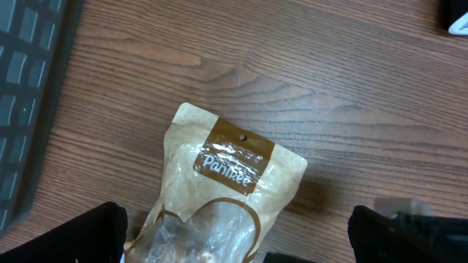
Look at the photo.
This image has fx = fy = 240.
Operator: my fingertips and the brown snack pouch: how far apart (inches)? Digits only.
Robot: 6.1
